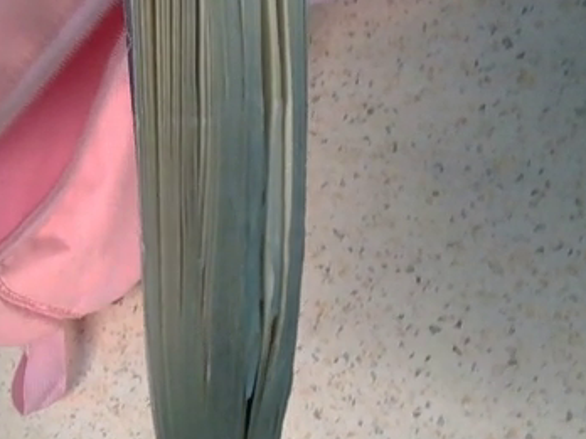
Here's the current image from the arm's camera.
**Roughly how much farther back than the dark blue booklet @ (211, 226) is the point at (465, 421), in centimeters? Digits only.**
19.0

